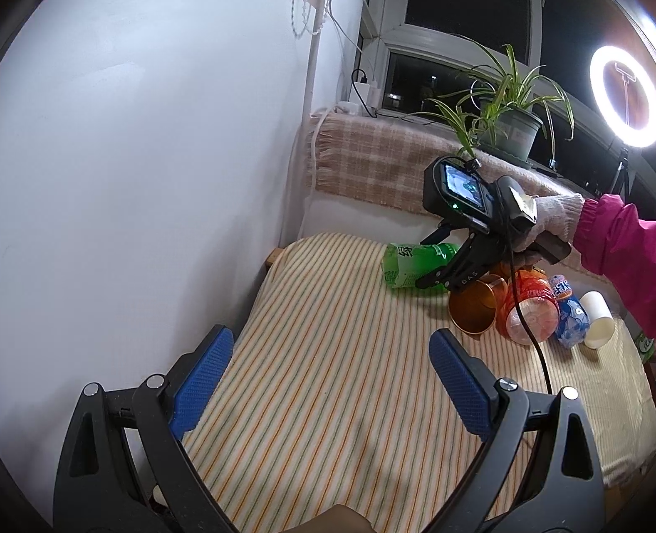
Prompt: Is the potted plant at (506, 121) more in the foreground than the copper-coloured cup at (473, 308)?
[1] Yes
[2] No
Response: 2

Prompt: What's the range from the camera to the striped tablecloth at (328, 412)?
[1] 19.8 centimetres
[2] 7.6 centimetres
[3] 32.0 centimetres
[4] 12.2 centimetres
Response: 1

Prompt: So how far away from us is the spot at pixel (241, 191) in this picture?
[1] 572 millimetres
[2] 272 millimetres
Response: 2

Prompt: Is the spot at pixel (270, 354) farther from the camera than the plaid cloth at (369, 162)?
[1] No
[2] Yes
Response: 1

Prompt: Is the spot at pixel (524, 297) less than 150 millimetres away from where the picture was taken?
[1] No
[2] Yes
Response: 1

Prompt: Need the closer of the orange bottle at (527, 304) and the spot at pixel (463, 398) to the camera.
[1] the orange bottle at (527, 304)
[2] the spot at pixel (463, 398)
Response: 2

